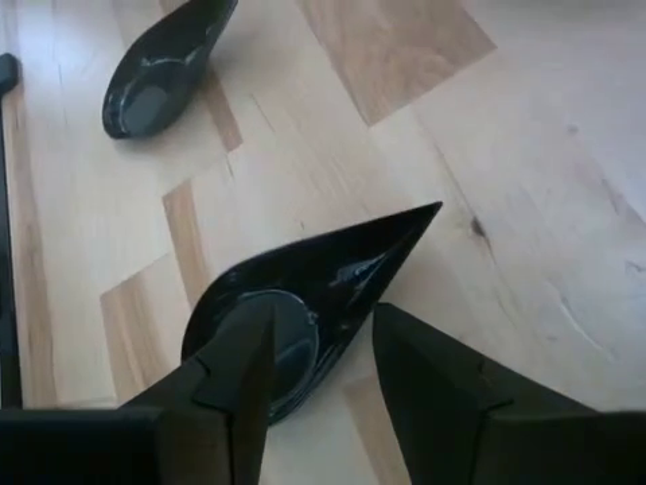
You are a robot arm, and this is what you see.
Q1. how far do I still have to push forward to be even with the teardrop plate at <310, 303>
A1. 0.019 m

